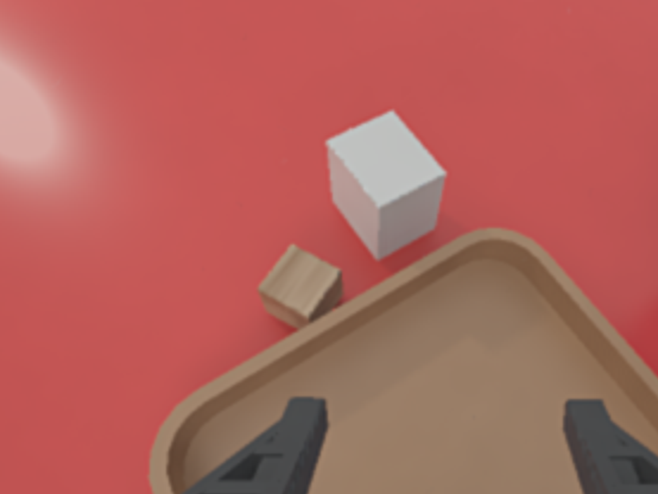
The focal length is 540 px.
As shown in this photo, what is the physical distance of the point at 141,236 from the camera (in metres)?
0.33

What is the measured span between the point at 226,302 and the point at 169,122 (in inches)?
5.24

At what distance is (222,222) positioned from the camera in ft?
1.08

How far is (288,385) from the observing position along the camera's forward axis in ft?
0.90

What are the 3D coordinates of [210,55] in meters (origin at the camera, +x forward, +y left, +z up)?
(0.397, 0.077, 0.128)

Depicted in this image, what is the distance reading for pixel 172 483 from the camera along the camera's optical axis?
0.24 meters

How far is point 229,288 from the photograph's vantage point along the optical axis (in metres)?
0.31

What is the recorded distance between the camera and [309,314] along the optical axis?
0.870 feet

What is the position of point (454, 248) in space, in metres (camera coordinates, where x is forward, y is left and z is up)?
(0.281, -0.068, -0.001)

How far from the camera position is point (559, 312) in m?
0.28

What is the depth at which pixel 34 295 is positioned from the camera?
31.3cm
